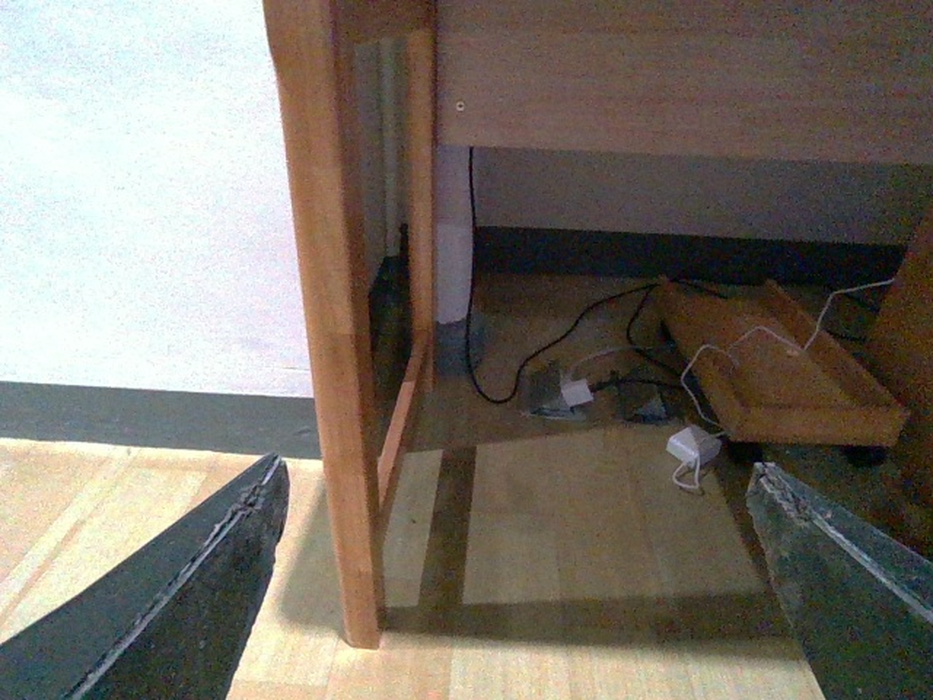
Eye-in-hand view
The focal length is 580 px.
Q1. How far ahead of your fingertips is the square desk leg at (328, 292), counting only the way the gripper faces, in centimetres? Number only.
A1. 28.1

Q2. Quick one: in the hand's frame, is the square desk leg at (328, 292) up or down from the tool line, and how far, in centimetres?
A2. down 8.7

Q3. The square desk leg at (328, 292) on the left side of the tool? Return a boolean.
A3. true

